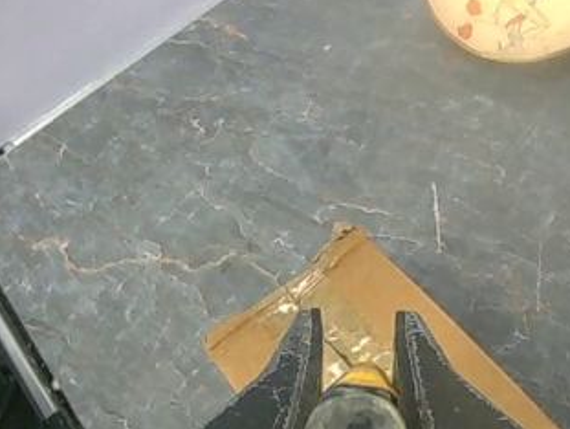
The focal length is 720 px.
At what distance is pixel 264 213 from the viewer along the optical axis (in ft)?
2.039

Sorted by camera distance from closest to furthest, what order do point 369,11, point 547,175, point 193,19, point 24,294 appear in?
1. point 547,175
2. point 24,294
3. point 369,11
4. point 193,19

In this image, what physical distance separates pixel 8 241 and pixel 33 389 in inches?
6.37

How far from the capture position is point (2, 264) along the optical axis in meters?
0.674

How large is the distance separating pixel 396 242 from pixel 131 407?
23.9cm

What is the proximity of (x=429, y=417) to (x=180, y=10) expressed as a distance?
81.8 cm

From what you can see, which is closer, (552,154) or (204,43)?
(552,154)

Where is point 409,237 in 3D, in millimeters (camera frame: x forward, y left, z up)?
(567, -100, -18)

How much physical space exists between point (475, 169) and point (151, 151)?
307 mm

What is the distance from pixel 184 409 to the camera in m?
0.542

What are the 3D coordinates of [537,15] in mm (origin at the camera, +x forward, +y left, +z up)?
(646, -235, 185)

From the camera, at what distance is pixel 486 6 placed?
26.36 inches

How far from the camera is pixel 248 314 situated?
0.411 metres

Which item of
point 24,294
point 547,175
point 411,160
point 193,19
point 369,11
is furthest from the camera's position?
point 193,19

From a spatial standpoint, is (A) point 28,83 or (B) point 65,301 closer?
(B) point 65,301

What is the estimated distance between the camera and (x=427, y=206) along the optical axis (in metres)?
0.577

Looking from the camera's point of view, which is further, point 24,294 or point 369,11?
point 369,11

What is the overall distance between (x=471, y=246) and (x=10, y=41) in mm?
521

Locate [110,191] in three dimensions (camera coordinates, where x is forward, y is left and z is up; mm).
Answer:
(686, 159, 21)

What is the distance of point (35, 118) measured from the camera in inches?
32.65

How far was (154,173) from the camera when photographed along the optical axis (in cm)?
68.4

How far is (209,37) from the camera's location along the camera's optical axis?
77.0cm

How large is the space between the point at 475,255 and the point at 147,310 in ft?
0.881
